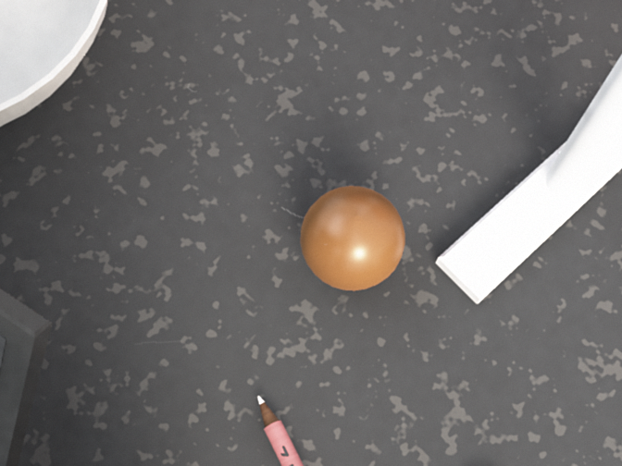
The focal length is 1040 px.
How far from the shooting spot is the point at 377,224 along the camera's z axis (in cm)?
48.7

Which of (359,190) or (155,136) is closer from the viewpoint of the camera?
(359,190)

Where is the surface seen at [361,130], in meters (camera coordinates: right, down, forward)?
(0.027, -0.055, 0.560)

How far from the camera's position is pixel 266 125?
558mm

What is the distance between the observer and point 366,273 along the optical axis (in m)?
0.49

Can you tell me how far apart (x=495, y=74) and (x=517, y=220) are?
0.09 metres

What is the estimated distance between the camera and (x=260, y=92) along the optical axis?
0.56 metres

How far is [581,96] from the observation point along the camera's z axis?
576 mm

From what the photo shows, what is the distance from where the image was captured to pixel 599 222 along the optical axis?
548 millimetres

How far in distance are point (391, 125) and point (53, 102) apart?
18.1cm

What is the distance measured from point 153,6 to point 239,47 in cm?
5.4

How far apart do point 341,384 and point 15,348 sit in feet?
0.73

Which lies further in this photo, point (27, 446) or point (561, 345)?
point (561, 345)

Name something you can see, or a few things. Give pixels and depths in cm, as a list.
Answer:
- ball (352, 238): 48.3 cm

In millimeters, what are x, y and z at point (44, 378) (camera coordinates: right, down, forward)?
(-127, 70, 502)

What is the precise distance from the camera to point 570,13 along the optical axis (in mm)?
596

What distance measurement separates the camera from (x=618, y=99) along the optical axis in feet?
1.45
